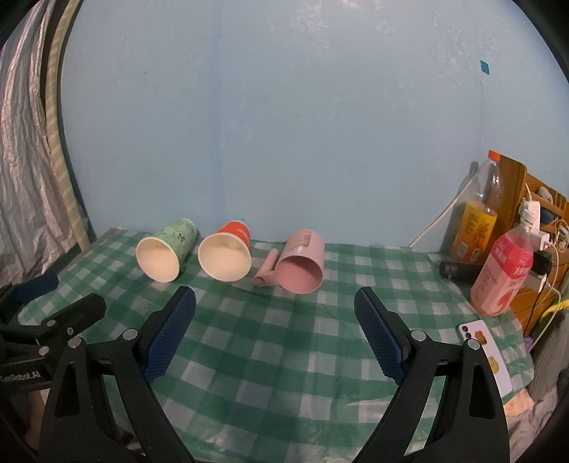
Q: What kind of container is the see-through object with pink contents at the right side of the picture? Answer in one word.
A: Bottle
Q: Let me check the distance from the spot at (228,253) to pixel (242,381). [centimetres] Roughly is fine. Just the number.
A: 22
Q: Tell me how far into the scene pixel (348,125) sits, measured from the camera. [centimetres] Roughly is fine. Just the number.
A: 34
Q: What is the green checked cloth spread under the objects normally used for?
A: It is used to cover and protect a table.
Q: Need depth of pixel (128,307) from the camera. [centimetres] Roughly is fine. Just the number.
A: 28
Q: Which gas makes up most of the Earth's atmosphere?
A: Nitrogen
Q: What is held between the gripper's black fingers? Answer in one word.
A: Nothing
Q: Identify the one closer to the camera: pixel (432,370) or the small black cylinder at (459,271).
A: pixel (432,370)
